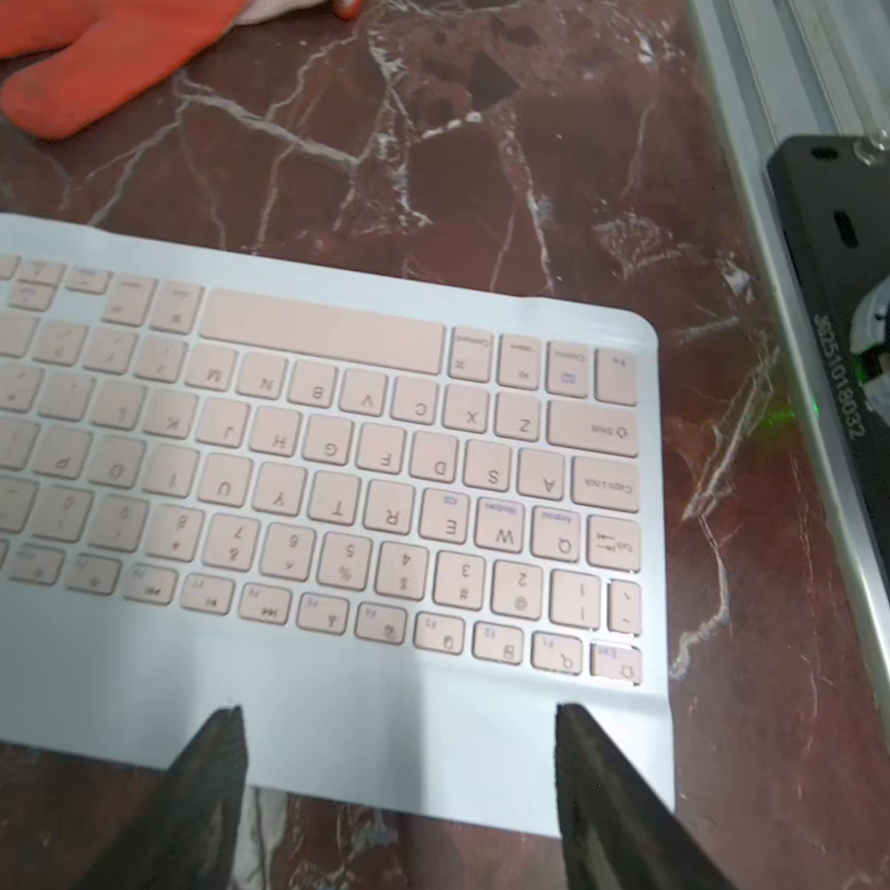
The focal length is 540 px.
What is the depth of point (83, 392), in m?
0.174
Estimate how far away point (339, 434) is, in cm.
17.3
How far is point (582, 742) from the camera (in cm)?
8.2
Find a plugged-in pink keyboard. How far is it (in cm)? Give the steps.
Pixel: (272, 461)
Opposite edges: (239, 616), (288, 298)
Size in the image = sqrt((288 - 239)^2 + (616 - 298)^2) = 322 px
Physical size ≈ 9.9 cm
Distance = focal length * physical size / size in the image = 540 * 9.9 / 322 = 16.6 cm
